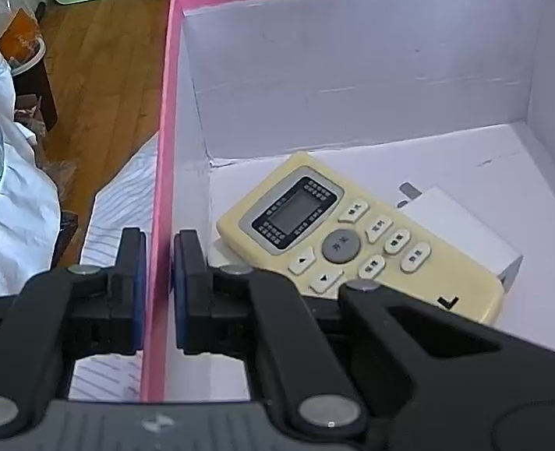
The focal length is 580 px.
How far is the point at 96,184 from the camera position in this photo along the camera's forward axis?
1.39 m

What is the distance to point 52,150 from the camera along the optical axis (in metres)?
1.50

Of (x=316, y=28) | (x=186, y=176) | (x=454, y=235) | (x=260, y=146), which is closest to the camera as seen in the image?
(x=186, y=176)

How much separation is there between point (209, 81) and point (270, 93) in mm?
33

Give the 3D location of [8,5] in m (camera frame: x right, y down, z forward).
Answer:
(-0.724, -0.590, 1.378)

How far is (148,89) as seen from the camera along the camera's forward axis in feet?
5.52

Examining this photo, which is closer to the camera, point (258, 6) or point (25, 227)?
point (258, 6)

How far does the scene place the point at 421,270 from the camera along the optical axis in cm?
21.7

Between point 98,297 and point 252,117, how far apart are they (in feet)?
0.72

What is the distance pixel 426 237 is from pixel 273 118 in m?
0.12

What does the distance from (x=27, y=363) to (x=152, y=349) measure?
0.174 feet

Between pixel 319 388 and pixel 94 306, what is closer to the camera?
pixel 319 388

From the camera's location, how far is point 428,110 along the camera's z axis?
317 millimetres

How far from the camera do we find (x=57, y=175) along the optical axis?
1.40 metres

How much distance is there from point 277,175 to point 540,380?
0.20 metres

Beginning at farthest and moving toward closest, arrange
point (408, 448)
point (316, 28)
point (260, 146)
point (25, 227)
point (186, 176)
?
point (25, 227)
point (260, 146)
point (316, 28)
point (186, 176)
point (408, 448)

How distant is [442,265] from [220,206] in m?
0.13

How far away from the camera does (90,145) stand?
152.2 cm

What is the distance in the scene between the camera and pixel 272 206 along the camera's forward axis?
0.832 ft

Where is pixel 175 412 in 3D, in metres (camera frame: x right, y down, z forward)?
(-0.011, 0.022, 0.065)

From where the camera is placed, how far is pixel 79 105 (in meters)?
1.66

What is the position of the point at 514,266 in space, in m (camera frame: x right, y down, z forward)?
(0.101, 0.021, 0.235)
